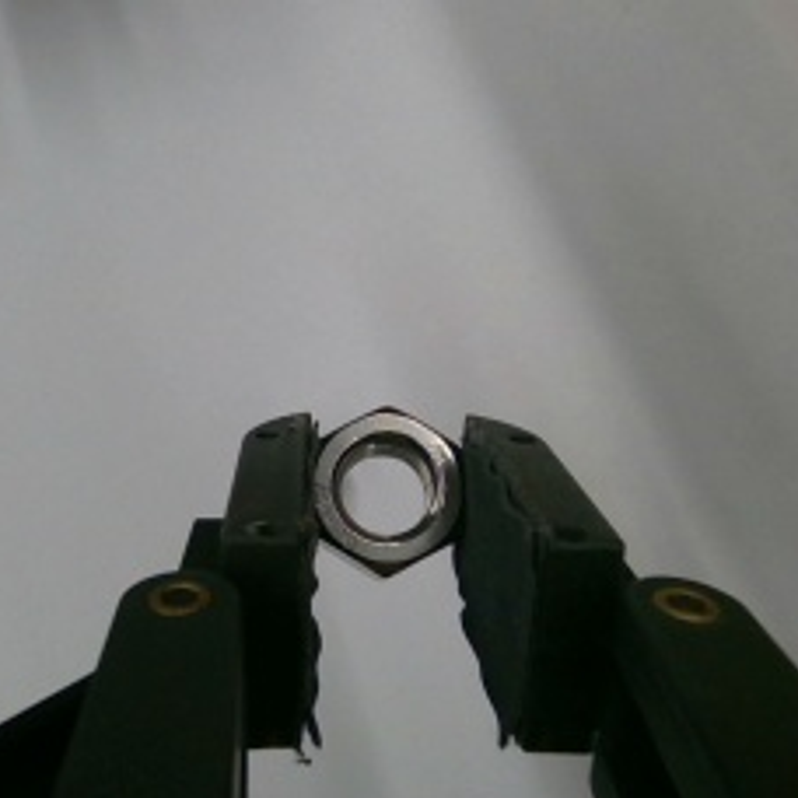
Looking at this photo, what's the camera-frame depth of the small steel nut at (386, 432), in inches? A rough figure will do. Roughly 4 in.
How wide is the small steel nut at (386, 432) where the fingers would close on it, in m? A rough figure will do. About 0.02 m across.
